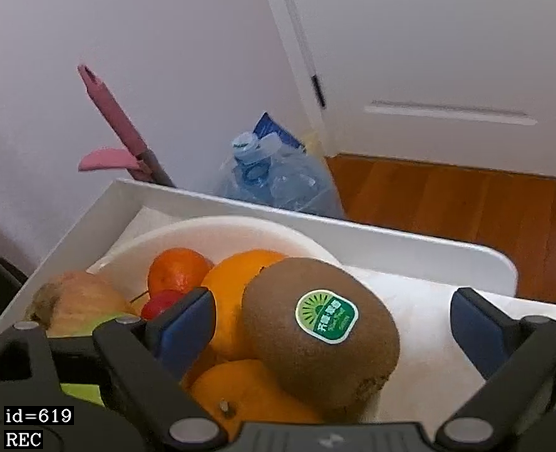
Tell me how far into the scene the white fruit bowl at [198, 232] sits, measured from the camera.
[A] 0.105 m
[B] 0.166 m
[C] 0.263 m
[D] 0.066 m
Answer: C
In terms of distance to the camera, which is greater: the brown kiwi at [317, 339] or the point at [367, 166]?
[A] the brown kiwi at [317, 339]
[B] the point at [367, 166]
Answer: B
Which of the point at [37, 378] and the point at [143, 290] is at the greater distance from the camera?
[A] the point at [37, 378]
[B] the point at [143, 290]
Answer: B
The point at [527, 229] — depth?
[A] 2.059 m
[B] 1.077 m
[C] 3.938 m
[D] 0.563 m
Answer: B
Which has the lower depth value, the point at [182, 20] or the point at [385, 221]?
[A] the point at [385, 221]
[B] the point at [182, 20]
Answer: B
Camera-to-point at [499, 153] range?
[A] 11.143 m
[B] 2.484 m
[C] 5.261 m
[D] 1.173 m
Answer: D
